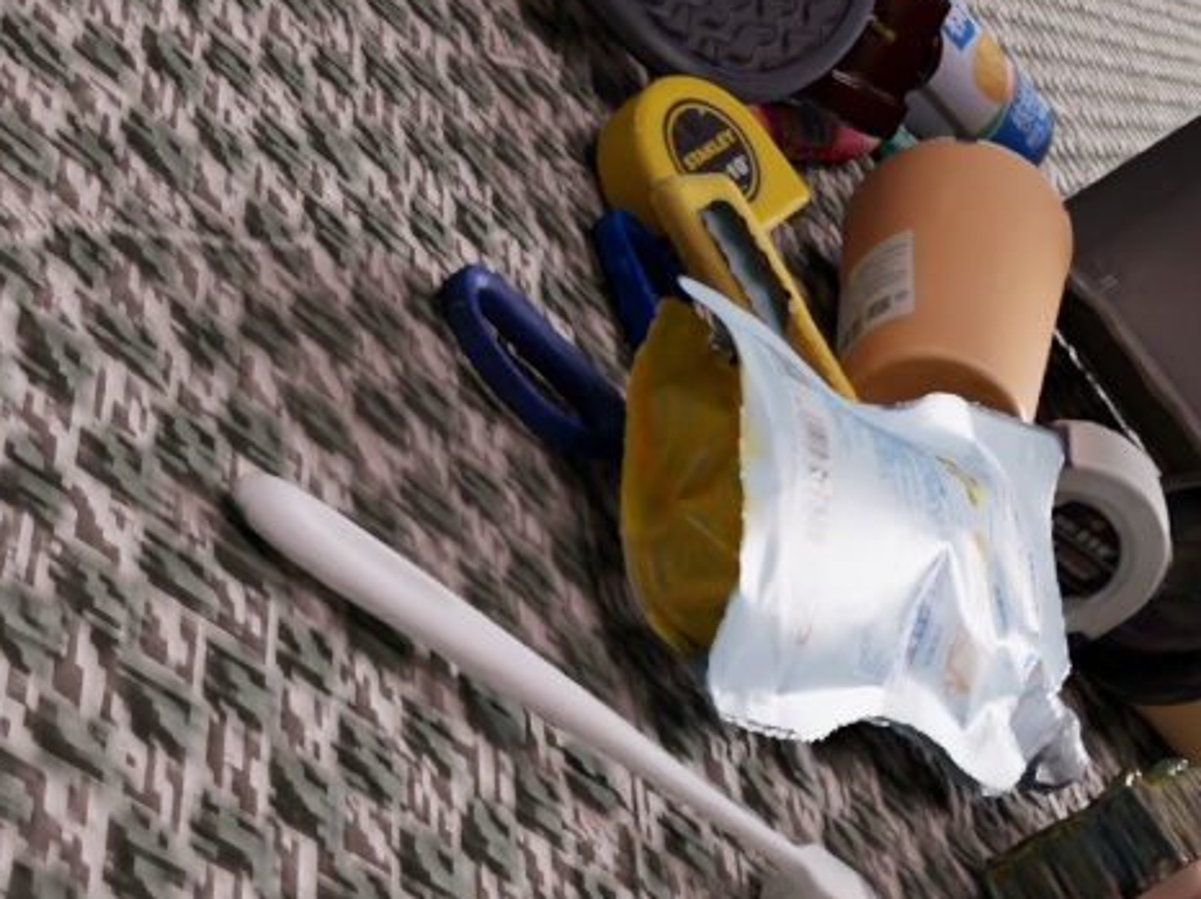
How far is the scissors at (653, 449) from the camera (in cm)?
59.4
